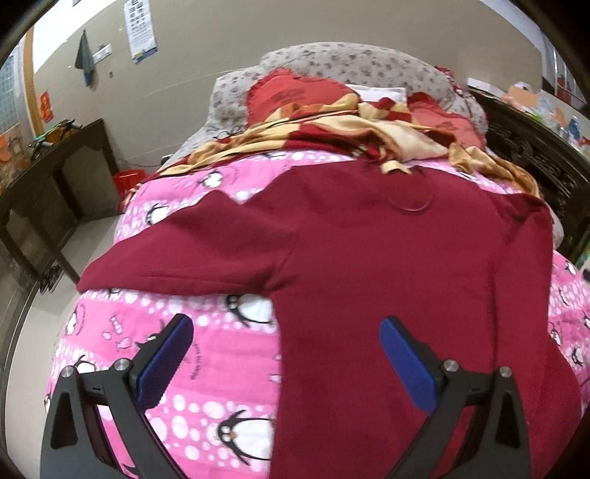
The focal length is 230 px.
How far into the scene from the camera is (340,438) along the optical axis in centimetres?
13.1

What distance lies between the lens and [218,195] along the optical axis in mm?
265

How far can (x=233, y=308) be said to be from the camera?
228 millimetres

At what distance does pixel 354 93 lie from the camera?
58.5cm

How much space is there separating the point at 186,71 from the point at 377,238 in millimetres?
1348

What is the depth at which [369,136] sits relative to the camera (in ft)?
1.11

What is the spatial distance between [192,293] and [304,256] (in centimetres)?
12.7

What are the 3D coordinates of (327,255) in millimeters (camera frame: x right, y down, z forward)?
(46, 4, 243)

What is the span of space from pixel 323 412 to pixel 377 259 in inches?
6.50

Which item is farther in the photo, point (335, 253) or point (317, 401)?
point (335, 253)

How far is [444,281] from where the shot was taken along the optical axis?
216 mm

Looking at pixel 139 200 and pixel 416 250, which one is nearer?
pixel 416 250

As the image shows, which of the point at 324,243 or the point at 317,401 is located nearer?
the point at 317,401

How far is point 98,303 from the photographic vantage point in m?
0.22

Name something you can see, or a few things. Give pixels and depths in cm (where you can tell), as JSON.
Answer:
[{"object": "dark wooden cabinet", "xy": [48, 177]}, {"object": "dark red sweater", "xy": [387, 258], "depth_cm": 23.4}, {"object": "pink penguin blanket", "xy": [207, 332], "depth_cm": 20.9}]

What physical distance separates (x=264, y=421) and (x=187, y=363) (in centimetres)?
9.1

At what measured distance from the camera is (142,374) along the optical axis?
60 millimetres

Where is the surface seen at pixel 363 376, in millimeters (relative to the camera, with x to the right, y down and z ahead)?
(68, 108, 166)
